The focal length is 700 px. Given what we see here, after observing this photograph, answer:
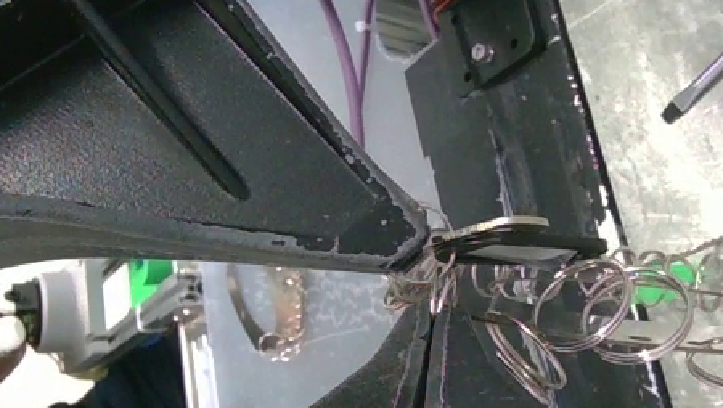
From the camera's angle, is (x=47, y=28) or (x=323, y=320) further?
(x=323, y=320)

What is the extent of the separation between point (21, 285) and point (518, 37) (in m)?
0.794

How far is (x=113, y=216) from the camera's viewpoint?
131 millimetres

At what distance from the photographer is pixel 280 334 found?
60.6cm

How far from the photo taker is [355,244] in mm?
137

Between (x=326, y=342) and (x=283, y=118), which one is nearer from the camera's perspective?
(x=283, y=118)

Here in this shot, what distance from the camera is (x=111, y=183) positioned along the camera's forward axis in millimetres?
136

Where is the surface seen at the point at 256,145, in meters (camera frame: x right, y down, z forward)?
(-0.020, -0.011, 0.140)

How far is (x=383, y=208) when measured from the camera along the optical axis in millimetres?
139

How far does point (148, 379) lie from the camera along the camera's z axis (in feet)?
3.438

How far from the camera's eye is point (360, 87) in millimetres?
523

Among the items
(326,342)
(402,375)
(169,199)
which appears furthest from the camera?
(326,342)

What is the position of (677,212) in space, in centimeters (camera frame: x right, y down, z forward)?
(14.8, 0.4, 30.9)

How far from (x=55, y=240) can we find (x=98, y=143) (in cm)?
2.0

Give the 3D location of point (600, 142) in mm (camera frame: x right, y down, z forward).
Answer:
(124, -32, 349)

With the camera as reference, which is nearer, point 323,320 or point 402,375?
point 402,375

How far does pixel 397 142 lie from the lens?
485mm

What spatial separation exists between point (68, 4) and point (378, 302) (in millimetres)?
380

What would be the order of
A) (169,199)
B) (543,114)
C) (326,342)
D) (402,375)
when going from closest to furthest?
(402,375) → (169,199) → (543,114) → (326,342)

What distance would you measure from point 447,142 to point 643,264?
0.159 metres

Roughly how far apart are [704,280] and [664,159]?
2.38 inches

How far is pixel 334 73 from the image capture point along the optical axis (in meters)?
0.558

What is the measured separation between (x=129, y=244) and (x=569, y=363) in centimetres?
27.7
